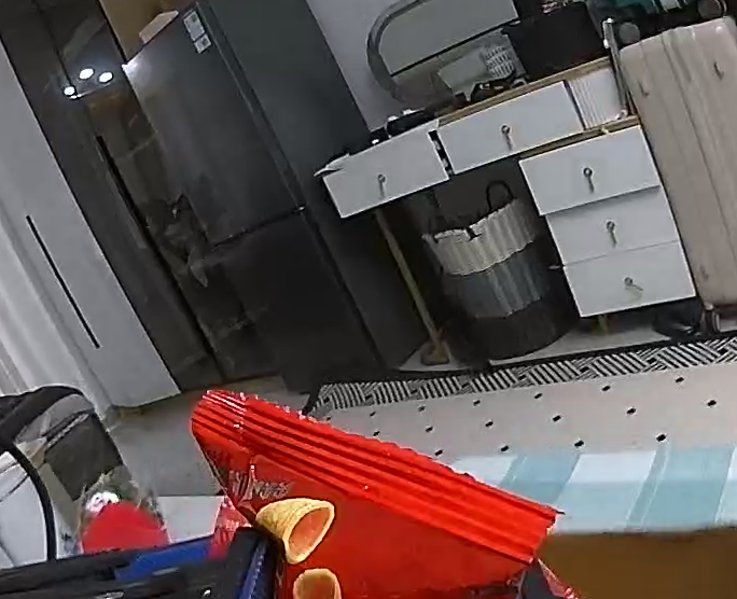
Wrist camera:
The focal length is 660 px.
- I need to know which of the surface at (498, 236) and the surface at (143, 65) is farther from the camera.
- the surface at (143, 65)
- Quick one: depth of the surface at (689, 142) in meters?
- about 1.63m
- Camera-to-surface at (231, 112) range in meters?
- about 2.34m
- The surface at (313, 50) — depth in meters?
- about 2.48m
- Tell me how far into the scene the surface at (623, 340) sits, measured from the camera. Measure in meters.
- about 1.99m
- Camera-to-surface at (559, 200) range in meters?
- about 1.92m
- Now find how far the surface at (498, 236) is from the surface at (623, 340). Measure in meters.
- about 0.52m
